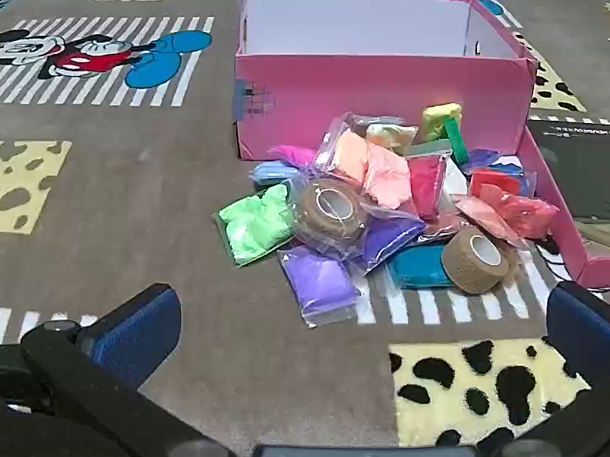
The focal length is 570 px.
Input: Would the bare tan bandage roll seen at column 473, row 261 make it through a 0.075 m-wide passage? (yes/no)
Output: yes
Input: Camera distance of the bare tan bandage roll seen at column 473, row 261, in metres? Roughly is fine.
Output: approx. 0.40 m
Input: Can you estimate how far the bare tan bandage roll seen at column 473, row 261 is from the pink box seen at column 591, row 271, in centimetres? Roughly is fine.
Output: approx. 10 cm
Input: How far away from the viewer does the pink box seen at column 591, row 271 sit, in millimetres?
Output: approx. 415 mm
